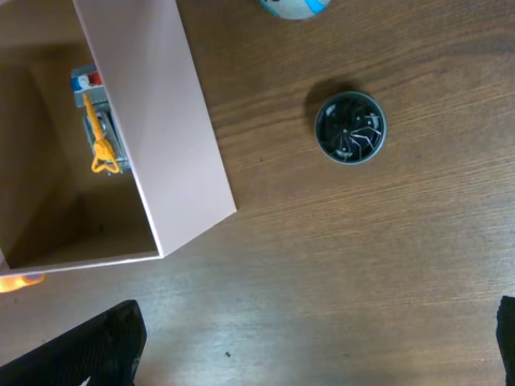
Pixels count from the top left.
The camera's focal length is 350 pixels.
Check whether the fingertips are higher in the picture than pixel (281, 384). Yes.
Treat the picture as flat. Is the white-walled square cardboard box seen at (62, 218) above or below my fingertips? Above.
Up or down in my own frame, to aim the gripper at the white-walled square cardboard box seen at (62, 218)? Down.
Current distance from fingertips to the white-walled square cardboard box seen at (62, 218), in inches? 15.0 in.
